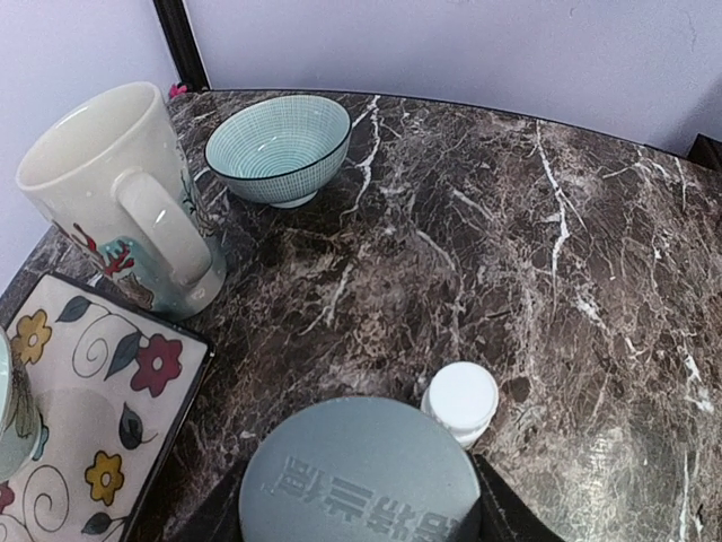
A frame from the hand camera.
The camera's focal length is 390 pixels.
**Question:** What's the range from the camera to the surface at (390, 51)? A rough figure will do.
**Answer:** I'd say 42 centimetres.

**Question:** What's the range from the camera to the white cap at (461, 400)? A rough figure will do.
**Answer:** I'd say 14 centimetres.

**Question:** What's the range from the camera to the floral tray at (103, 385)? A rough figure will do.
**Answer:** I'd say 21 centimetres.

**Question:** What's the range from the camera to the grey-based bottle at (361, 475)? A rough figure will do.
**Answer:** I'd say 7 centimetres.

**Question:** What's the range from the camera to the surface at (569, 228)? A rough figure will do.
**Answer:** I'd say 26 centimetres.

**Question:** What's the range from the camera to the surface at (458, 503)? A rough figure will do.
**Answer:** I'd say 7 centimetres.

